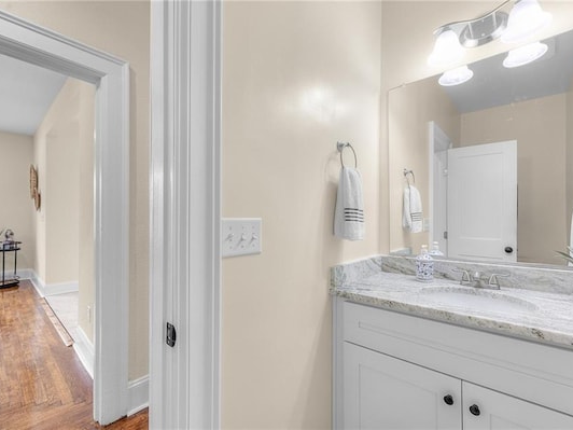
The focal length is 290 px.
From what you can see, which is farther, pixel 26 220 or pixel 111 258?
pixel 26 220

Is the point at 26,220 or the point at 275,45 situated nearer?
the point at 275,45

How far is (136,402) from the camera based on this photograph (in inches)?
66.7

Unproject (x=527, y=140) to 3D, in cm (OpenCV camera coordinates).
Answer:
(107, -33, 130)

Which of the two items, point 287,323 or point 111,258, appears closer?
point 287,323

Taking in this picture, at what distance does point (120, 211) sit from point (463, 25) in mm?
2012

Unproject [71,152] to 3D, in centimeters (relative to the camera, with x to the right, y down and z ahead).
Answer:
(-299, -87, 402)

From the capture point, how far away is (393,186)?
5.40 ft

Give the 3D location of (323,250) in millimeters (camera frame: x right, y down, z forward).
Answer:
(153, 147, 1200)

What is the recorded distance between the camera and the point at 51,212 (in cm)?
396

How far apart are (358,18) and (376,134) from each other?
1.90 feet

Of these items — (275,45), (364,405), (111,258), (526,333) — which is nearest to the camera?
(526,333)

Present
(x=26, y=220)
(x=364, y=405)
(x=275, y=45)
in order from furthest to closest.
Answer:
1. (x=26, y=220)
2. (x=364, y=405)
3. (x=275, y=45)

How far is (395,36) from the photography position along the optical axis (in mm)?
1635

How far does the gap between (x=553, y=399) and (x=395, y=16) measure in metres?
1.83

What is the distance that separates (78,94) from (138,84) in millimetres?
1748

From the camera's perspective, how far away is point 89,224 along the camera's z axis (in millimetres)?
2259

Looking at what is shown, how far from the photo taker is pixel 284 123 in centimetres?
101

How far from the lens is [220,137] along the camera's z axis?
2.53 feet

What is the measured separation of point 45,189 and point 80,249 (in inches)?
90.2

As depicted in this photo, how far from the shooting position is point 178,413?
2.42ft

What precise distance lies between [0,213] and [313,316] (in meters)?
5.88

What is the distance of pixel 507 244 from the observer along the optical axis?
1338 mm
